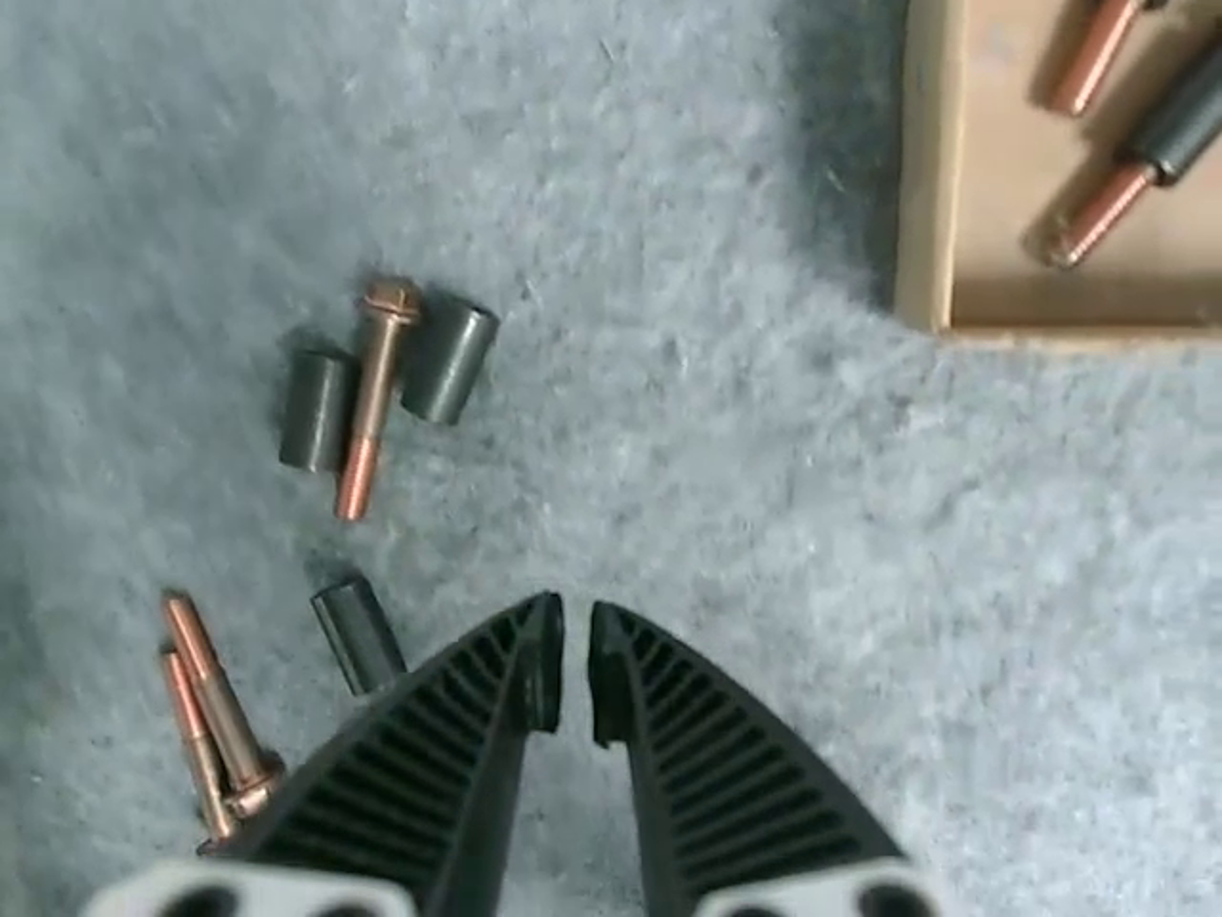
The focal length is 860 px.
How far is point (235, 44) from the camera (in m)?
0.25
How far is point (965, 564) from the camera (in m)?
0.24
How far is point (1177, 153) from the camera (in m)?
0.21
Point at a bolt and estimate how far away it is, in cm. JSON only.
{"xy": [373, 392], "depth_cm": 25.1}
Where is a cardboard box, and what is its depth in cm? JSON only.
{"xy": [927, 172], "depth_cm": 19.7}
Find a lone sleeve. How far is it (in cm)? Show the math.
Pixel: (358, 635)
Edge pixels: (331, 646), (387, 620)
Size in pixels = √((387 − 331)² + (646 − 620)²) = 62 px
Real size ≈ 1.8 cm
Distance from the camera = focal length × real size ÷ size in pixels = 860 × 1.8 ÷ 62 = 25.0 cm
